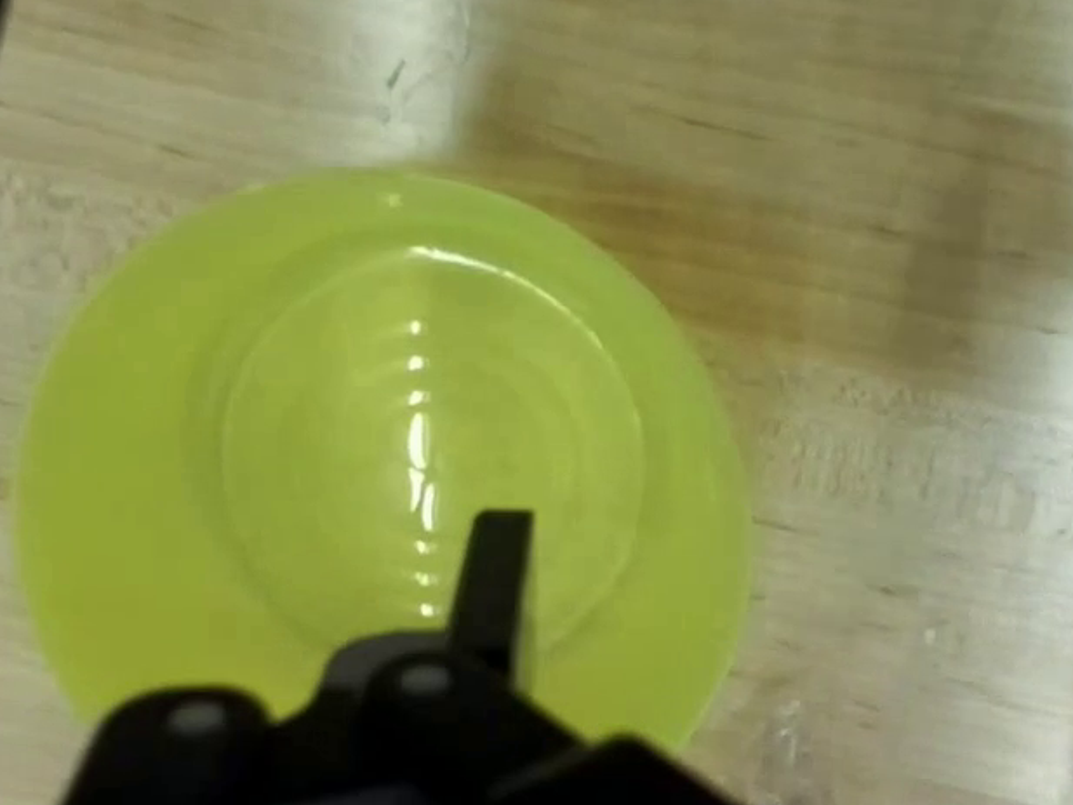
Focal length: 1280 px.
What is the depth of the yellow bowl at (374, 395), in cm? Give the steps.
True size: about 12.5 cm
Edges: (18, 438), (741, 470)
Size in pixels = sqrt((741 - 18)^2 + (470 - 438)^2) = 724 px
Depth = focal length * true size / size in pixels = 1280 * 12.5 / 724 = 22.1 cm
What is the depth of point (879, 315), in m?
0.240
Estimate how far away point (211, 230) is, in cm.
20.5
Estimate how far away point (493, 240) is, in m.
0.232
